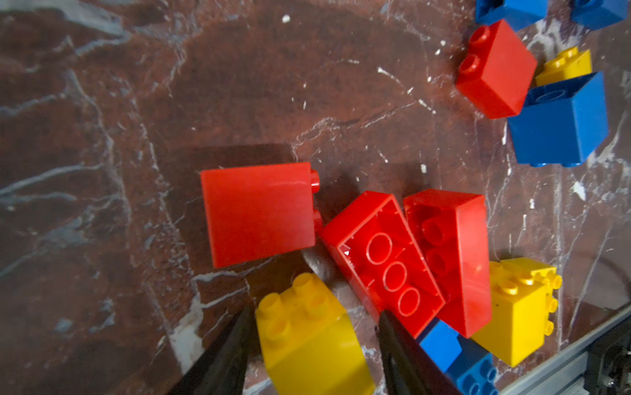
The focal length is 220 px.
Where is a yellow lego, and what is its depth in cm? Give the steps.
Pixel: (314, 359)
Endpoints: (264, 361), (353, 327)
Apparent size = √((353 - 264)² + (361 - 327)²) = 95 px
Real size ≈ 3.2 cm
Depth = focal length · real size / apparent size = 220 · 3.2 / 95 = 7.4 cm
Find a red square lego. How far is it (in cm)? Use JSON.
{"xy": [498, 66], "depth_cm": 11.8}
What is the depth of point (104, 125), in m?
0.074
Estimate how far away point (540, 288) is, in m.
0.130
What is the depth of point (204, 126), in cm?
8.4
